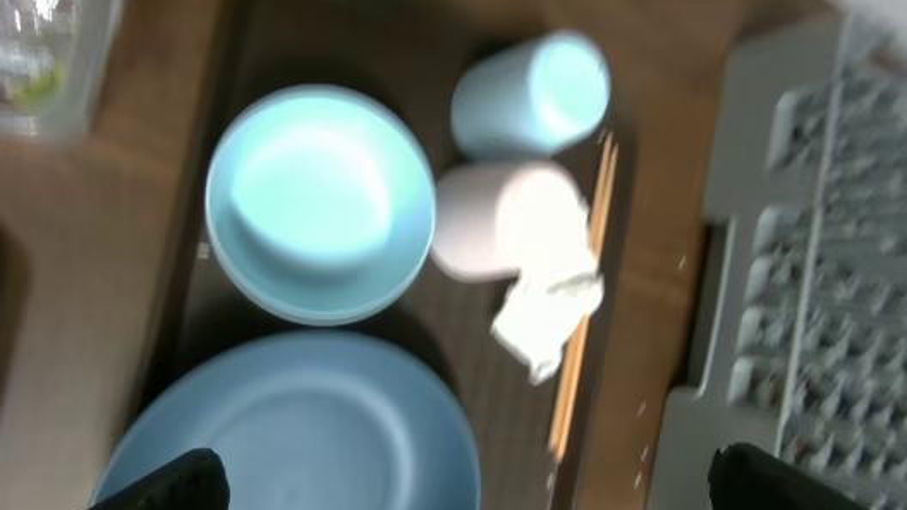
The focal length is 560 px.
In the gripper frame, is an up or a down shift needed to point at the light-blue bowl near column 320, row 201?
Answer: down
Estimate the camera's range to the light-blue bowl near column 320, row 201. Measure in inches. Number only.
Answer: 13.2
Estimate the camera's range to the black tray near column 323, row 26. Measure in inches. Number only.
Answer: 13.2
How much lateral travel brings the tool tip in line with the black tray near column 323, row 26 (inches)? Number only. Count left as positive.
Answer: 3.5
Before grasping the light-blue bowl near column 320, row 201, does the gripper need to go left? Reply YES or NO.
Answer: YES.
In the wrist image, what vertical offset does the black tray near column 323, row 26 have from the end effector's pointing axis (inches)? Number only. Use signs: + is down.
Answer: -2.4
